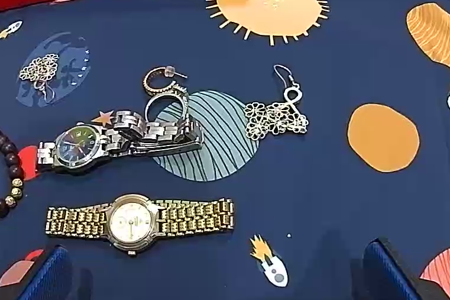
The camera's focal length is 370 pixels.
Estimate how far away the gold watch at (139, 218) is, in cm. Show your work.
Physical size ~ 2.2 cm
Edge pixels: (139, 194), (139, 251)
Apparent size = 251 - 194 = 57 px
Depth = focal length * physical size / apparent size = 370 * 2.2 / 57 = 14.3 cm
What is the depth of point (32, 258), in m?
0.135
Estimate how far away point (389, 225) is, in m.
0.130
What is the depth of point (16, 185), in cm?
15.0
